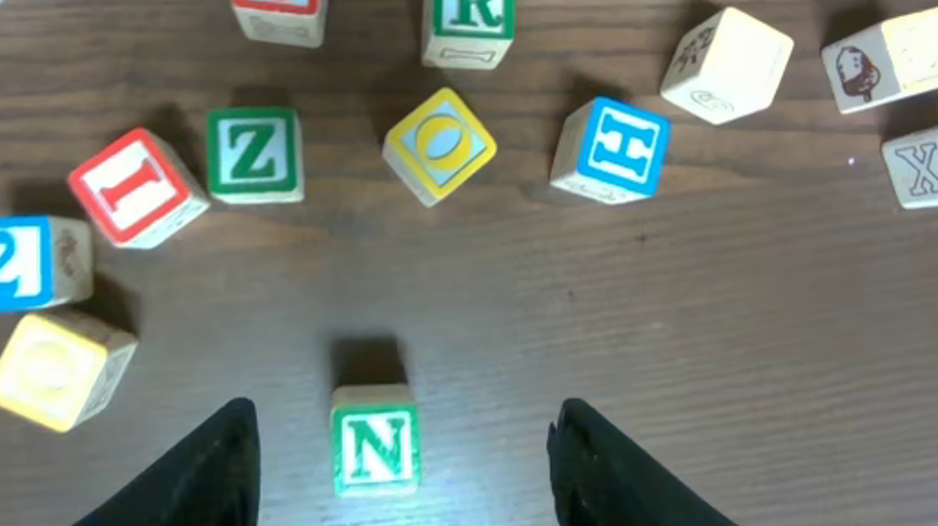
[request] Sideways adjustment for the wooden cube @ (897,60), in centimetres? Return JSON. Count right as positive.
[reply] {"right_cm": 19}
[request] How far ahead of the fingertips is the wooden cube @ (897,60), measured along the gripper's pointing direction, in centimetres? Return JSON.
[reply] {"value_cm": 16}
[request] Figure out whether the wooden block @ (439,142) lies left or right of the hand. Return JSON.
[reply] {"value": "right"}
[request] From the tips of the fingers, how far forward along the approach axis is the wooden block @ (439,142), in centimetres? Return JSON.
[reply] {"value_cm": 13}
